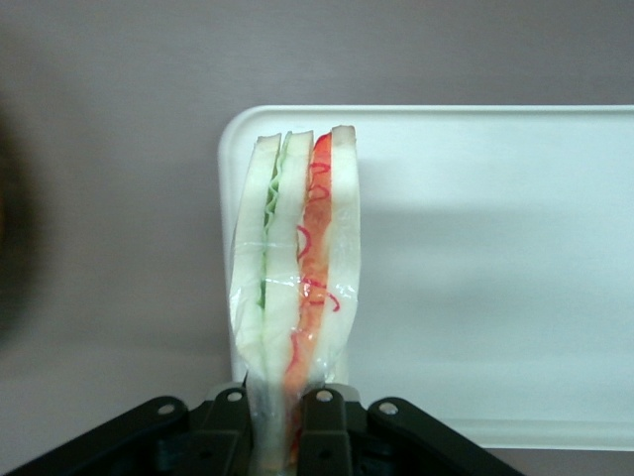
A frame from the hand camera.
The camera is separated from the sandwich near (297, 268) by 13 cm.
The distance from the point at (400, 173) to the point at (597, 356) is 21 cm.
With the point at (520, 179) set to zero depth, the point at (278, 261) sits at -13 cm.
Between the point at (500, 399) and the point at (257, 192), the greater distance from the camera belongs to the point at (500, 399).
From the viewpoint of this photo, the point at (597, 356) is 30 cm away.
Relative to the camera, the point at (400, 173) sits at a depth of 27 cm.
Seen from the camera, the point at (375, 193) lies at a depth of 27 cm.
